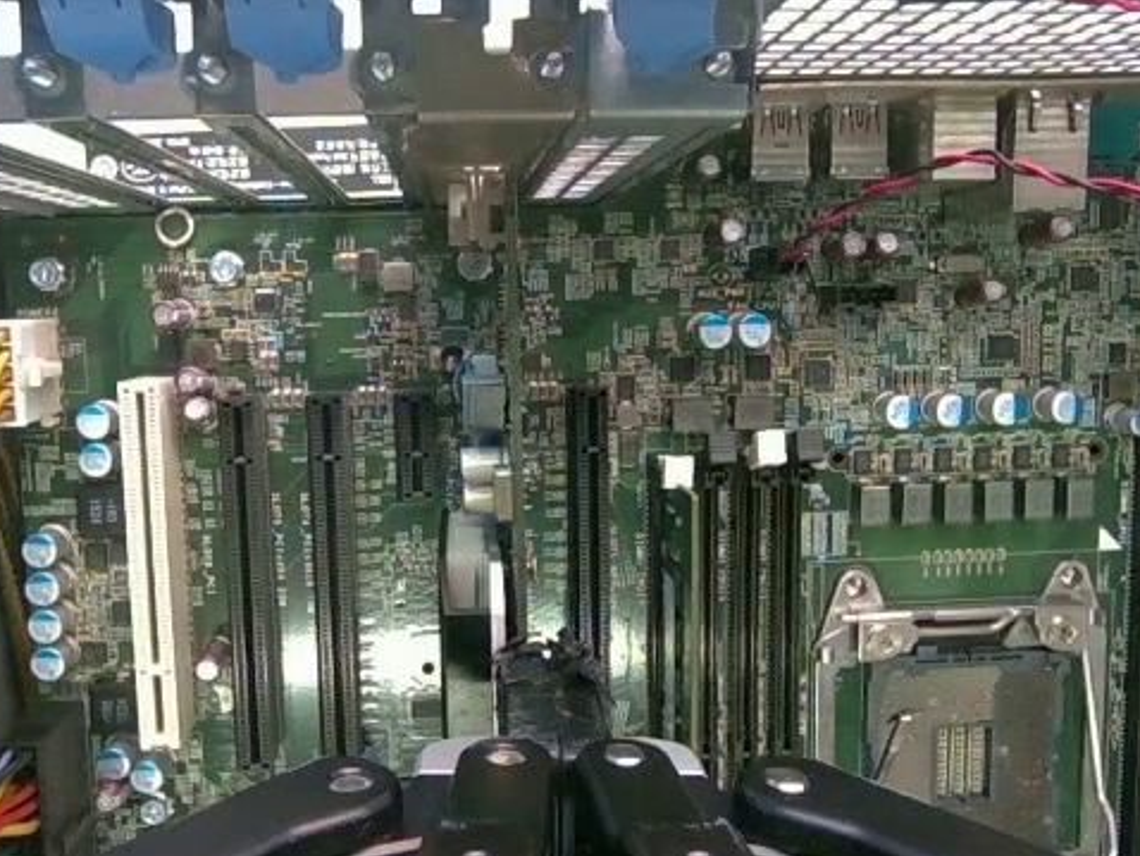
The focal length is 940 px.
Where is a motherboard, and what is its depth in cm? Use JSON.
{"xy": [814, 497], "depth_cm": 23.1}
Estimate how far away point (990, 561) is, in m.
0.23
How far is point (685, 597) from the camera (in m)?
0.23
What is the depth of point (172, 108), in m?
0.12
